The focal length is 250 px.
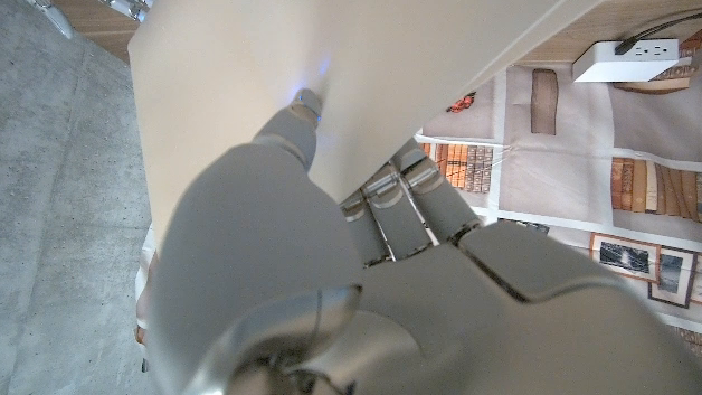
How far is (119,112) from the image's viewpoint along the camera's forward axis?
2.693 feet

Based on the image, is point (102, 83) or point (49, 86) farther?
point (102, 83)

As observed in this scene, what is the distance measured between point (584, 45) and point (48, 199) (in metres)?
1.38

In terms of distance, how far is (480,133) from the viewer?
2.057 ft

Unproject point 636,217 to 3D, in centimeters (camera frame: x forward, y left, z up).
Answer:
(53.5, -59.2, -3.9)

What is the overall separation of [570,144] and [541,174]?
0.282ft

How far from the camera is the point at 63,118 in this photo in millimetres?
685

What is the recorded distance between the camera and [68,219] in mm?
707

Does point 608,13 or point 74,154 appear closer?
point 608,13

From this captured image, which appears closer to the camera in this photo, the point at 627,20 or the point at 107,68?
the point at 627,20

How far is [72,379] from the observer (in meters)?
0.74

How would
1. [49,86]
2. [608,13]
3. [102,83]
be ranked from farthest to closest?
[102,83]
[49,86]
[608,13]

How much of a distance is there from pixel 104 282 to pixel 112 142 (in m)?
0.43

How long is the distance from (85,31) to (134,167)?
14.93 inches

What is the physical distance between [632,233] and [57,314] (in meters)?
1.47

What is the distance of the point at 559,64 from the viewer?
0.62 metres

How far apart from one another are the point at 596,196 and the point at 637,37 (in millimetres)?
295

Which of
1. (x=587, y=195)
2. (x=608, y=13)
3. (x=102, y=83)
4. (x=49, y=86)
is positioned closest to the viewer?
(x=608, y=13)

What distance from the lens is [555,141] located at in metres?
0.59

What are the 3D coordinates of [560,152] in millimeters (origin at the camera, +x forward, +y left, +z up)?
(583, -475, 93)

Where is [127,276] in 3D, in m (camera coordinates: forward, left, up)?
(0.874, 0.813, -0.266)

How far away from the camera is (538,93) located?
616 mm

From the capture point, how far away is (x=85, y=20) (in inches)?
25.79
